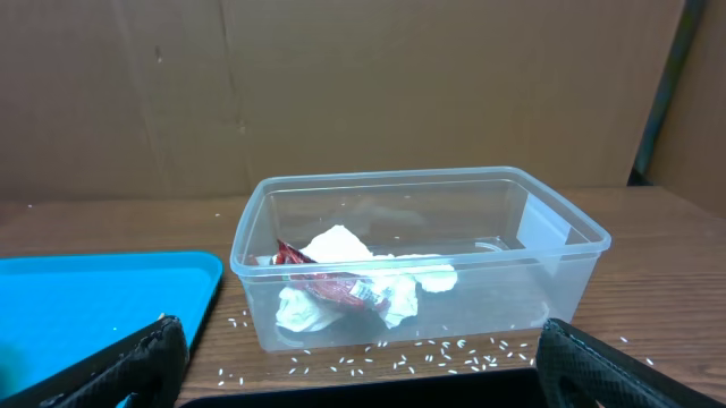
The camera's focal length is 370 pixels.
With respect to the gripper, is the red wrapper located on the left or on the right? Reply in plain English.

Confirmed: left.

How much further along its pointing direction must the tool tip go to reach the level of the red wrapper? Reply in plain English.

16.7 cm more.

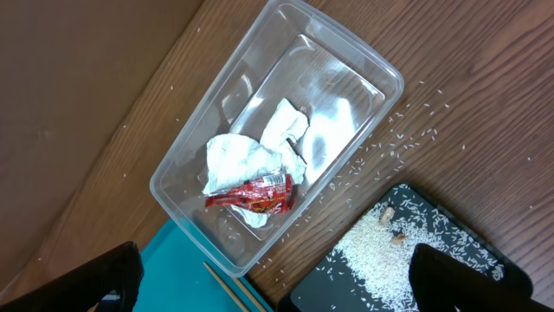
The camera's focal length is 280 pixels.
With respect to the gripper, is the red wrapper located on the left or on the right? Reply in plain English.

Confirmed: left.

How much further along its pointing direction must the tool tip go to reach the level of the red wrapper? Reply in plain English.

28.0 cm more.

